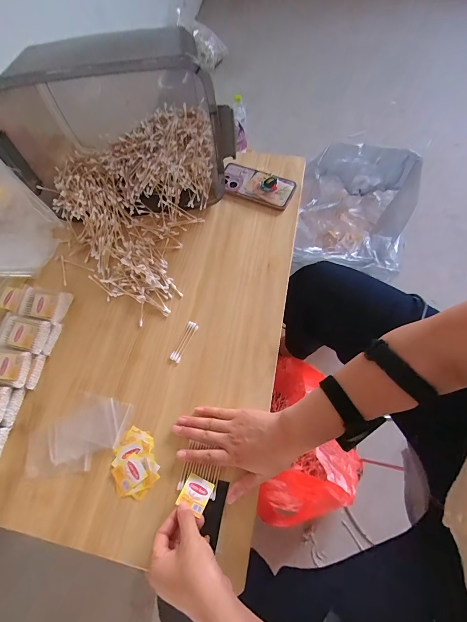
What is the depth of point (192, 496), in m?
0.402
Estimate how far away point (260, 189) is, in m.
0.605
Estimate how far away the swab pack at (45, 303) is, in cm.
52.3
